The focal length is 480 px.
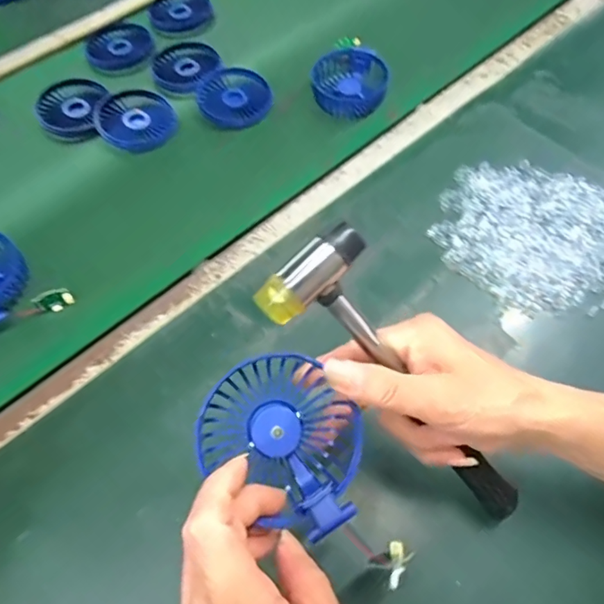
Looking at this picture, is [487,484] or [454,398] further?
[487,484]

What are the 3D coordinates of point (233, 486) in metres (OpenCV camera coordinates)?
(-0.031, 0.084, 0.220)

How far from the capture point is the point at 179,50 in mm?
601

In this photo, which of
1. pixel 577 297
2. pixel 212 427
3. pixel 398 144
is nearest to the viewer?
pixel 212 427

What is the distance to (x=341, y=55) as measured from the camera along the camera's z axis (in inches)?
22.98

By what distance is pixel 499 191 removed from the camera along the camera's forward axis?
48.3 centimetres

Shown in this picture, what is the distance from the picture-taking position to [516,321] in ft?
1.404

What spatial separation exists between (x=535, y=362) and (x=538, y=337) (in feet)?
0.077

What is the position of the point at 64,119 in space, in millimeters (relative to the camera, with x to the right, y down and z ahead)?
(-276, -212, 560)

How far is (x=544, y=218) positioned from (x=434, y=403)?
1.012 ft

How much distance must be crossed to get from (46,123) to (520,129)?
0.530 metres

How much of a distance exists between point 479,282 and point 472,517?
0.200 m

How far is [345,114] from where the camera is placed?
21.99 inches

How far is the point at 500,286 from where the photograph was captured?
0.437 metres

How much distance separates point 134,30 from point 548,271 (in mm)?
577

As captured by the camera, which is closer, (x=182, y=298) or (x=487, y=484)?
(x=487, y=484)

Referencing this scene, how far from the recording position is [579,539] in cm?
33.6

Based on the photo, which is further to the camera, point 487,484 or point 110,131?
point 110,131

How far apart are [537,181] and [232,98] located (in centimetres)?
35.1

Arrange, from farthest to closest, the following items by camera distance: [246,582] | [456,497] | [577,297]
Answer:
[577,297], [456,497], [246,582]

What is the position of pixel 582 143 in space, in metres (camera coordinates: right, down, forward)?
(0.306, -0.173, 0.527)

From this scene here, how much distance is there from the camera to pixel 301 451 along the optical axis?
0.288 meters

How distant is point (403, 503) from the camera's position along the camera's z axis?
0.383 m
